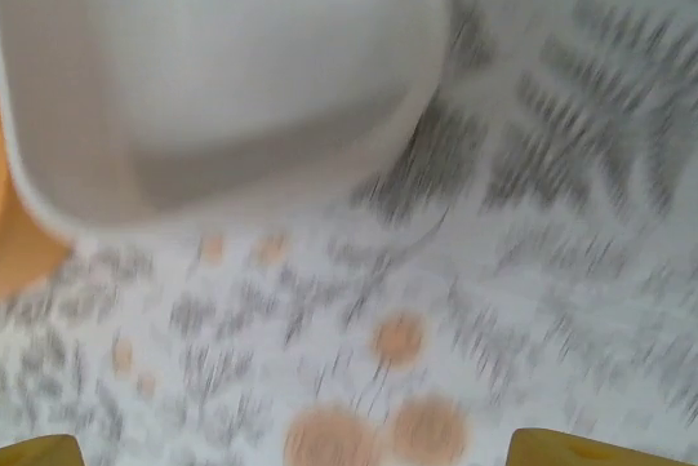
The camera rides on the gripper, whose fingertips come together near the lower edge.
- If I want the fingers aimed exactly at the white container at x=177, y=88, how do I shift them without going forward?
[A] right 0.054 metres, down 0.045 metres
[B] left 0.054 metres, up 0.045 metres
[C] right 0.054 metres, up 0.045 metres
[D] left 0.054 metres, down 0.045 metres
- B
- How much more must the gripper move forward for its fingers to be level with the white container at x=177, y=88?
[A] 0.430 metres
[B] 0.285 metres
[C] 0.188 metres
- C
